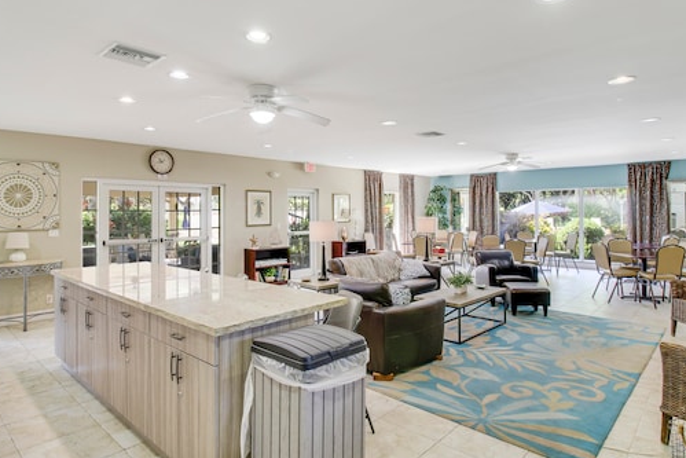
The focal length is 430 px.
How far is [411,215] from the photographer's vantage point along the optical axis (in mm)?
11977

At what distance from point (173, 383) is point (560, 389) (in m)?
2.95

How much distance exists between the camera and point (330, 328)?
215cm

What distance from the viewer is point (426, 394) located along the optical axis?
3.38 meters

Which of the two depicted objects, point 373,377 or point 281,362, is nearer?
point 281,362

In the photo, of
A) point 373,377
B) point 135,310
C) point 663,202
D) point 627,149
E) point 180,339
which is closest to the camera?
point 180,339

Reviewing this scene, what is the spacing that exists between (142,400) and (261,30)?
229 cm

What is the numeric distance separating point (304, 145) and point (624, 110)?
13.4 ft

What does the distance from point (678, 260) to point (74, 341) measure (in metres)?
7.53

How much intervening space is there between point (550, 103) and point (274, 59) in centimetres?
278

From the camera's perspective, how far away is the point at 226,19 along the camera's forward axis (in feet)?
7.56

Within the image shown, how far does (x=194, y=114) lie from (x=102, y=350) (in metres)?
2.53

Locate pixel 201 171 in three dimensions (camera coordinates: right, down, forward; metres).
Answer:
(-2.41, -0.98, 7.18)

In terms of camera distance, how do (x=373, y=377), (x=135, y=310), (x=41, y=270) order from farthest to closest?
(x=41, y=270) → (x=373, y=377) → (x=135, y=310)

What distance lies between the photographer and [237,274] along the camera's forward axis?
7721 millimetres

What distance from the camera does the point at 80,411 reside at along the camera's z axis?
3033 millimetres

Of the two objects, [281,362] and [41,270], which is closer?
[281,362]

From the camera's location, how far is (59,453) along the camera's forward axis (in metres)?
2.53

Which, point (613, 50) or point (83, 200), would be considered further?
point (83, 200)

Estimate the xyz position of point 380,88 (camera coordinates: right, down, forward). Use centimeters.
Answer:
(31, -117, 358)

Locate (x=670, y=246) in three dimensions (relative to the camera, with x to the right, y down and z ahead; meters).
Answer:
(4.65, 0.25, 6.25)

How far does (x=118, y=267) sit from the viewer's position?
398 cm

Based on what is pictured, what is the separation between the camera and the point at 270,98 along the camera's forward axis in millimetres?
3505
